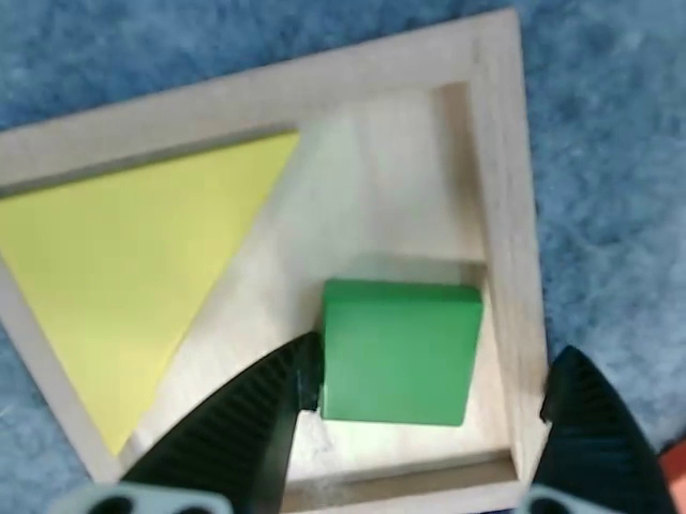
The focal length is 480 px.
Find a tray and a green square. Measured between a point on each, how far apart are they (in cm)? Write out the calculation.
Tray: at (498, 160), depth: about 9.0 cm
Green square: at (398, 351), depth: about 11.1 cm
Difference across the image: about 4.3 cm
Depth difference = 11.1 - 9.0 = 2.1 cm
Total distance = sqrt(difference across the image^2 + depth difference^2) = sqrt(4.3^2 + 2.1^2) = 4.8 cm
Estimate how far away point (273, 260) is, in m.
0.106
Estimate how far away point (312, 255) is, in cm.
10.5
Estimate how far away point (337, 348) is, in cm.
11.1
